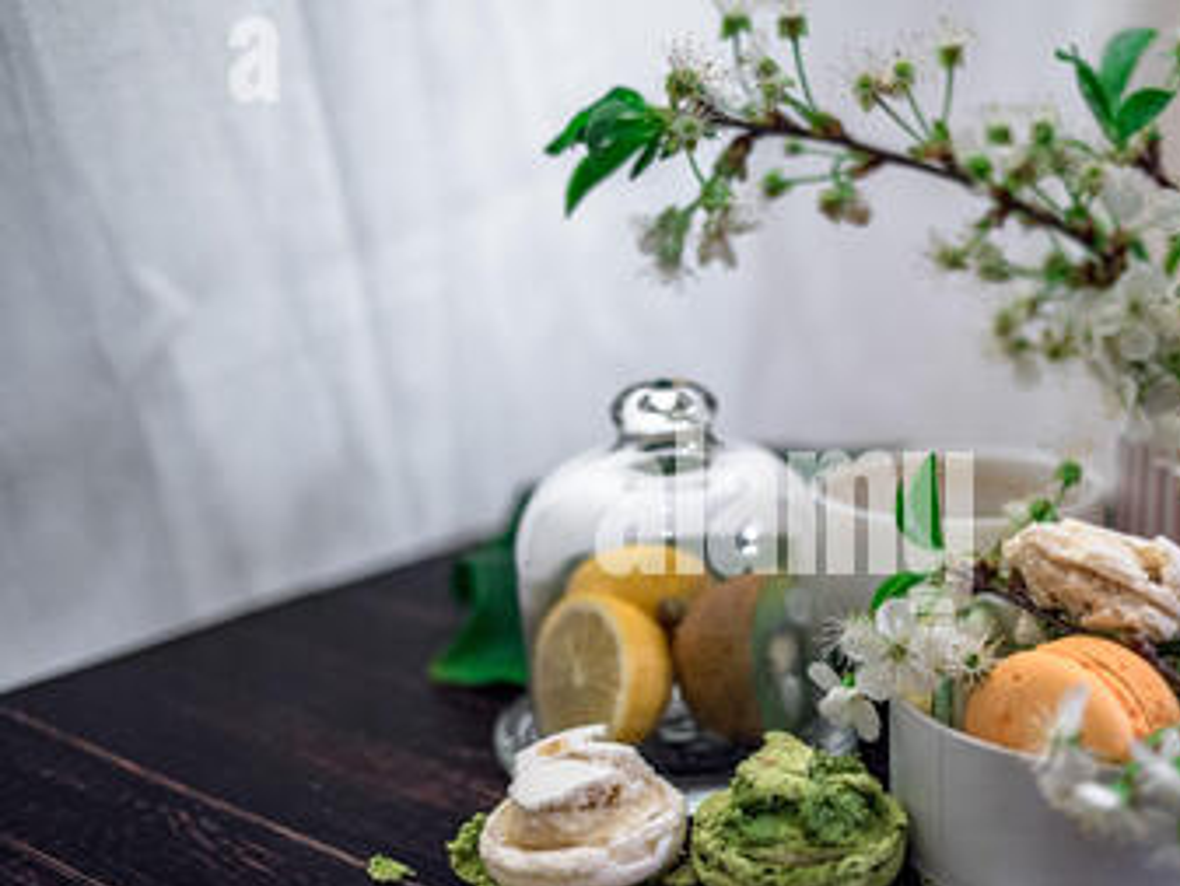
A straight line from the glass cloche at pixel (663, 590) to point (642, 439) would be 0.046 m long.
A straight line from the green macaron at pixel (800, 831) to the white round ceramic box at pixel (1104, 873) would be 0.074 m long.
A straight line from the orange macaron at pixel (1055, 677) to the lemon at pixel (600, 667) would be 0.137 m long.
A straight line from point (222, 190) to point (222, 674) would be 0.166 m long.
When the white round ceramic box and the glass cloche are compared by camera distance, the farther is the glass cloche.
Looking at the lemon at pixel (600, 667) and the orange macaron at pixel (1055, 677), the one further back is the lemon.
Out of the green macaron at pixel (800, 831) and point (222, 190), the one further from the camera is point (222, 190).
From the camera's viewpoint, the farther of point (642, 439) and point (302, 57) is point (302, 57).
